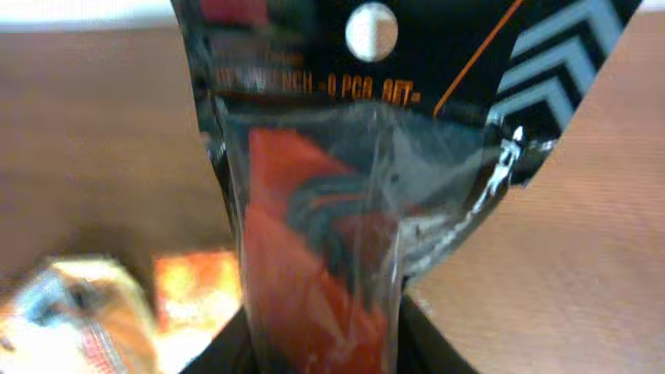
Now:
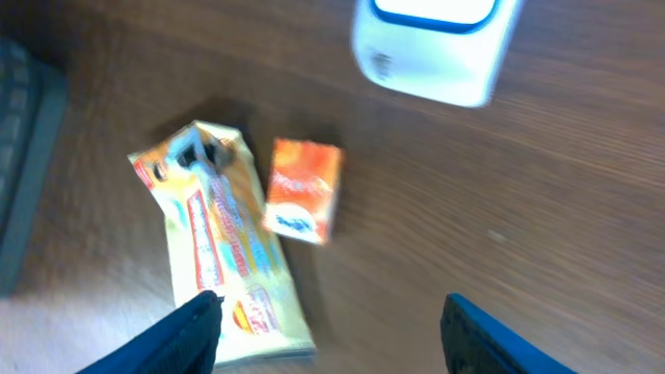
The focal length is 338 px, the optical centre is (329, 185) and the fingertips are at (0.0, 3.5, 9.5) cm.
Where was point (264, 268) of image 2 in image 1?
out of view
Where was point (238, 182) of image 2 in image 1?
[120, 325]
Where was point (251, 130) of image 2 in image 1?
[131, 255]
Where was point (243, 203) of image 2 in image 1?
[130, 349]
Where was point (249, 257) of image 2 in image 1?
out of view
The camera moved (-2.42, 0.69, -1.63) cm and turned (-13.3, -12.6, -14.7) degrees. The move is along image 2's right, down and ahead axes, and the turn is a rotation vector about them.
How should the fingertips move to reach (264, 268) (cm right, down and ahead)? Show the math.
Match in image 1: out of view, so can't triangulate
Depth by eye ≈ 27.2 cm
Right of the camera = (x − centre x) × depth ÷ focal length = (264 − 329) × 27.2 ÷ 338 = -5.2 cm
Down from the camera = (y − centre y) × depth ÷ focal length = (268 − 185) × 27.2 ÷ 338 = 6.7 cm
From the fingertips = (right, down, depth) − fingertips = (-5.2, 6.7, 27.2) − (0.0, 3.5, 9.5) = (-5.2, 3.2, 17.7) cm
Between the fingers? no
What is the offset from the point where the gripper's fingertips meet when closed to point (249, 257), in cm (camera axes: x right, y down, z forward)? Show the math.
Match in image 1: out of view, so can't triangulate
Depth by eye ≈ 26.9 cm
Right of the camera = (x − centre x) × depth ÷ focal length = (249 − 329) × 26.9 ÷ 338 = -6.4 cm
Down from the camera = (y − centre y) × depth ÷ focal length = (257 − 185) × 26.9 ÷ 338 = 5.7 cm
From the fingertips = (right, down, depth) − fingertips = (-6.4, 5.7, 26.9) − (0.0, 3.5, 9.5) = (-6.4, 2.2, 17.4) cm
Between the fingers? no
